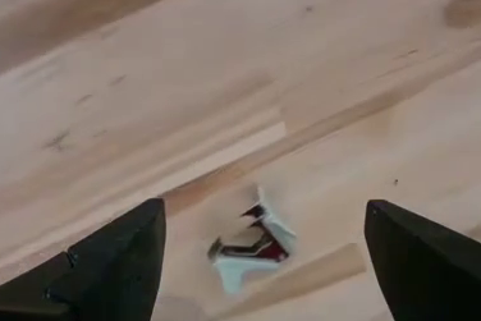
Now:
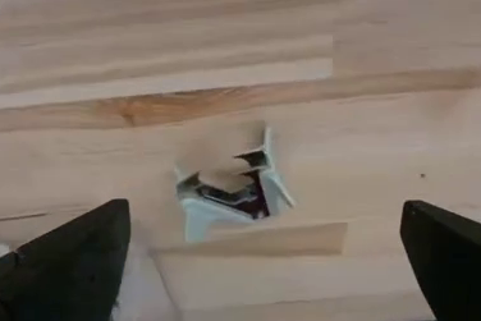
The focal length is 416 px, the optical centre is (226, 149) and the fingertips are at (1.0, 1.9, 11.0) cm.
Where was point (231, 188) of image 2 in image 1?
[249, 242]
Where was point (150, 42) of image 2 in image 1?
[150, 157]
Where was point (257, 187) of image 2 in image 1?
[268, 234]
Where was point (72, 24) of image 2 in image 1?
[95, 164]
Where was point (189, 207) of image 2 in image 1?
[221, 267]
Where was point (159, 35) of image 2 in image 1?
[154, 150]
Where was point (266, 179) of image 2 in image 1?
[270, 224]
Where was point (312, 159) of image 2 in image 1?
[301, 198]
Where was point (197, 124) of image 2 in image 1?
[206, 202]
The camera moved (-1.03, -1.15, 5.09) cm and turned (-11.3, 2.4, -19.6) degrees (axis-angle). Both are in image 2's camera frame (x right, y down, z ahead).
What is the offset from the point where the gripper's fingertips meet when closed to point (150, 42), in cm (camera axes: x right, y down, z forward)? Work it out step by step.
Match in image 1: (150, 157)
Lens distortion: small
Without the rotation = (150, 157) rotated by (11.3, -2.4, 19.6) degrees = (146, 45)
Disparity in x = 146 - 150 = -4 px, too small to triangulate
Estimated depth ≈ 14.8 cm
Right of the camera = (x - centre x) * depth / focal length = (150 - 226) * 14.8 / 416 = -2.7 cm
Down from the camera = (y - centre y) * depth / focal length = (42 - 149) * 14.8 / 416 = -3.8 cm
From the fingertips = (right, down, depth) - fingertips = (-2.7, -3.8, 14.8) - (1.0, 1.9, 11.0) = (-3.7, -5.7, 3.8) cm
Between the fingers? no
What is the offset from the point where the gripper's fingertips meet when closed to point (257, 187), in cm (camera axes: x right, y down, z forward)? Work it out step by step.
Match in image 1: (268, 234)
Lens distortion: small
Without the rotation = (268, 234) rotated by (11.3, -2.4, 19.6) degrees = (234, 158)
Disparity in y = 158 - 187 = -29 px
Pixels from centre = 158 - 149 = 9 px
Depth = (focal length * move down - pixels from centre * move ahead) / disparity = (416 * (-1.15) - 9 * 5.09) / (-29) = (-478.4 - 45.81) / (-29) = -524.21 / (-29) = 18.1 cm
Right of the camera = (x - centre x) * depth / focal length = (257 - 226) * 18.1 / 416 = 1.3 cm
Down from the camera = (y - centre y) * depth / focal length = (187 - 149) * 18.1 / 416 = 1.7 cm
From the fingertips = (right, down, depth) - fingertips = (1.3, 1.7, 18.1) - (1.0, 1.9, 11.0) = (0.3, -0.2, 7.1) cm
Between the fingers? no
